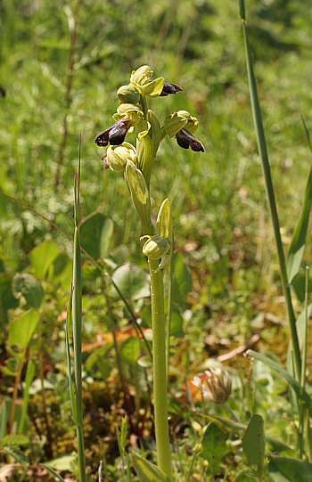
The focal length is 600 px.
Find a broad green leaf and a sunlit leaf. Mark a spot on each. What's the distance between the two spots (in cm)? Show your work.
Broad green leaf: pixel (255, 443), depth ≈ 27.2 cm
Sunlit leaf: pixel (213, 445), depth ≈ 29.7 cm
Offset in the image plane ≈ 1.9 cm
Depth offset = 29.7 - 27.2 = 2.5 cm
Straight-line distance = √(offset in the image plane² + depth offset²) = √(1.9² + 2.5²) = 3.1 cm
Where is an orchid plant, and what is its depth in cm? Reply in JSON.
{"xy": [142, 204], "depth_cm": 25.6}
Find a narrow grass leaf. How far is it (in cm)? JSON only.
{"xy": [27, 393], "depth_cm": 32.9}
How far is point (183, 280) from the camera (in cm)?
32.6
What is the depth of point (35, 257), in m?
0.356
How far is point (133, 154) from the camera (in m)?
0.263
